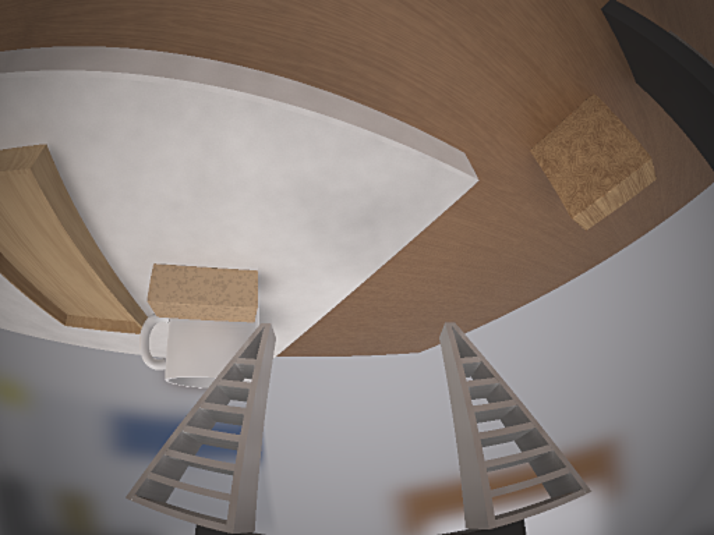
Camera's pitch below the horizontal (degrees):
27
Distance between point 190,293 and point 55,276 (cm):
16.0
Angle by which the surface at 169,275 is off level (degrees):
90
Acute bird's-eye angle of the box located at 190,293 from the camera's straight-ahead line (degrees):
64
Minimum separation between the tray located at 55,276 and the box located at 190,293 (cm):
4.3
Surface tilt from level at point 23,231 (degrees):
0
